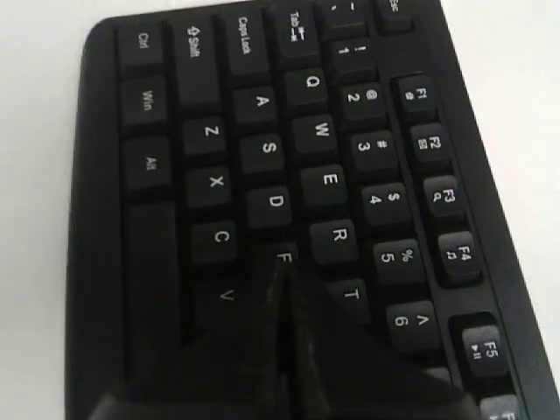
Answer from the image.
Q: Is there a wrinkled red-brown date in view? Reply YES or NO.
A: NO
